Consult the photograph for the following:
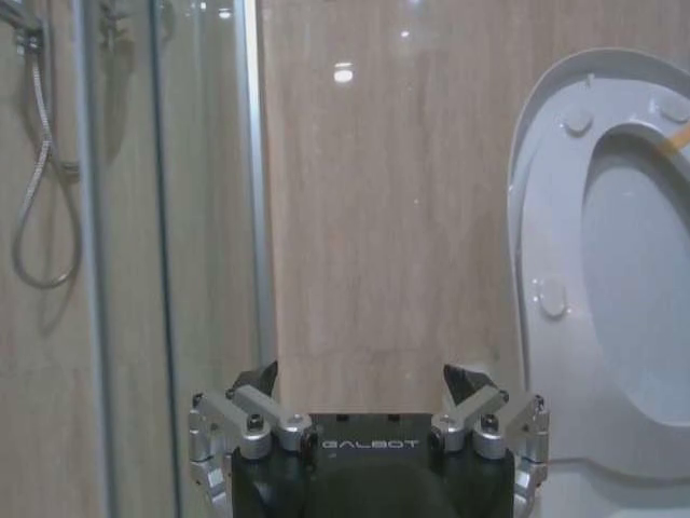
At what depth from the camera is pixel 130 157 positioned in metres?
0.37

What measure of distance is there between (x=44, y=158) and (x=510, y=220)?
3.270 ft

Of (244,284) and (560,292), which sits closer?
(560,292)

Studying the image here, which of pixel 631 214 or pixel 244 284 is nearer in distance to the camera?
pixel 631 214

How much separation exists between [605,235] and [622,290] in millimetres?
64

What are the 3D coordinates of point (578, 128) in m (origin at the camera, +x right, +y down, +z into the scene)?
(0.335, -0.144, 0.504)

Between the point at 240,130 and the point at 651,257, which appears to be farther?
the point at 240,130

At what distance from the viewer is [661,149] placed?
0.50 meters

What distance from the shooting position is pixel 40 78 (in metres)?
0.81

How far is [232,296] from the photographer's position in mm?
699

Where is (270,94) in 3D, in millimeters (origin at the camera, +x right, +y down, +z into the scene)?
(-176, -290, 815)

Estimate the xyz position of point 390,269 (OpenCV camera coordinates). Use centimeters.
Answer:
(9.9, 1.1, 78.4)

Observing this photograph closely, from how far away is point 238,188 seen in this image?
2.390 feet

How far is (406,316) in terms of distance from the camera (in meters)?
0.78

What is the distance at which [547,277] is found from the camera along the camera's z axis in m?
0.44

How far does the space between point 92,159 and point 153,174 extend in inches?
2.53

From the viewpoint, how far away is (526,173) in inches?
19.73

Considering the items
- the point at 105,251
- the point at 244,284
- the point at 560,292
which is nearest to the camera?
the point at 105,251

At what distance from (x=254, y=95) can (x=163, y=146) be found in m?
0.41

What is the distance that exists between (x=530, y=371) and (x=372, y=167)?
0.49 meters

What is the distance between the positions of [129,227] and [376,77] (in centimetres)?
60.4

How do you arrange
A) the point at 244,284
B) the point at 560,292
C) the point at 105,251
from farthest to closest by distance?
1. the point at 244,284
2. the point at 560,292
3. the point at 105,251

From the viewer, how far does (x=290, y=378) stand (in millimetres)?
778
